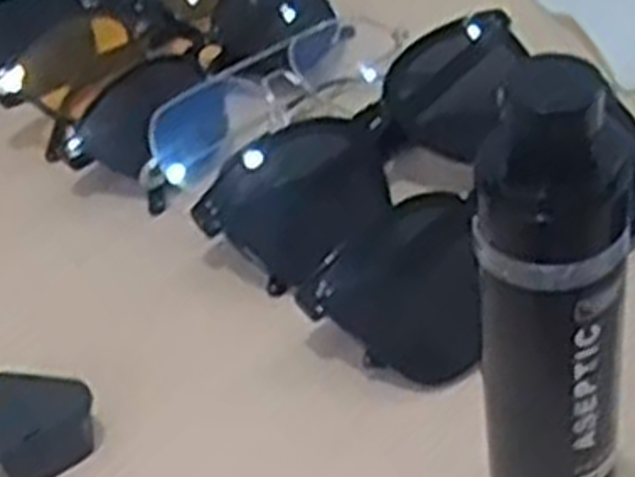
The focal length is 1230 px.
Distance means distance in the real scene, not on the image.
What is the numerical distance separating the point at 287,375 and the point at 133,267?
0.267 ft

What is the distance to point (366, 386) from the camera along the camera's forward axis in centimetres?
39.9

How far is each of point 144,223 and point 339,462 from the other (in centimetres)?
12.8

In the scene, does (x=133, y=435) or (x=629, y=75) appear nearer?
(x=133, y=435)

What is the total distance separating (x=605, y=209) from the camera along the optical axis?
11.05 inches

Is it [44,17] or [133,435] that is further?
[44,17]

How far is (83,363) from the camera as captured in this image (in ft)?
1.430

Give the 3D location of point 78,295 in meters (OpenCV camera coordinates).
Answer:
(-0.088, 0.021, 0.455)

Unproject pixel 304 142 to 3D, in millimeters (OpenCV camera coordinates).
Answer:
(-5, -35, 453)

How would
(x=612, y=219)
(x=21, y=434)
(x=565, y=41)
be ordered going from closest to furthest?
(x=612, y=219)
(x=21, y=434)
(x=565, y=41)

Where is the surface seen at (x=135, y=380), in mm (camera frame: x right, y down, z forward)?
(-63, 49, 428)

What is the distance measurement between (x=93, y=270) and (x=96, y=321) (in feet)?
0.077

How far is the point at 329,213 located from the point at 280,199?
1.8 cm

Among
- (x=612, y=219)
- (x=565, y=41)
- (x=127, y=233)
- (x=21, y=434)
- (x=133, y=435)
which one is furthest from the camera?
(x=565, y=41)

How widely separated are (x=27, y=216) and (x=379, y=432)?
17.6 centimetres

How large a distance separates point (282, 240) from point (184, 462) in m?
0.085

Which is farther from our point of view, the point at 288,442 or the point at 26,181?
the point at 26,181

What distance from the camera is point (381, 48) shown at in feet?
1.739

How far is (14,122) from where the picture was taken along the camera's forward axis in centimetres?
52.5

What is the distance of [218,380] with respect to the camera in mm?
420

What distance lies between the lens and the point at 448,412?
1.268ft

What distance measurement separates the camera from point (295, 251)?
434mm

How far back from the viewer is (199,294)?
0.439 meters
